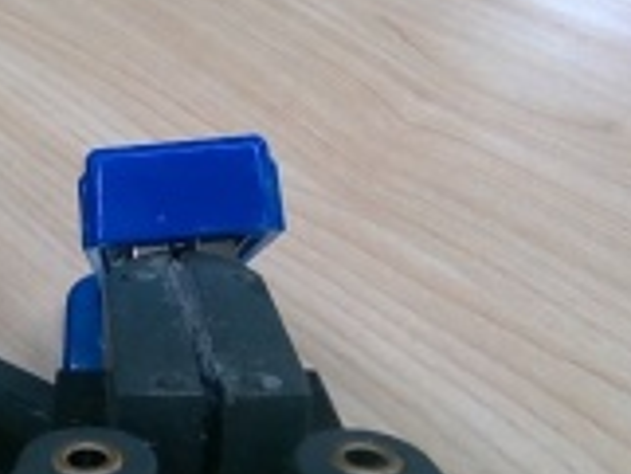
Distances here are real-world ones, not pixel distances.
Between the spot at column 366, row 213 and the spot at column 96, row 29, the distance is 0.145 meters.
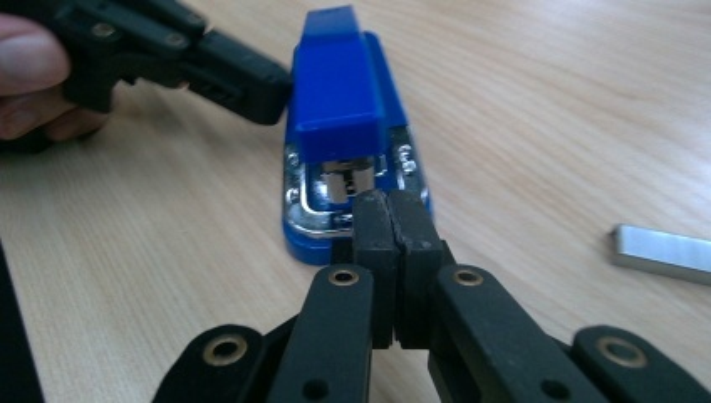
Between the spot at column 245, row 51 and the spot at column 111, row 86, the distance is 0.053 meters.
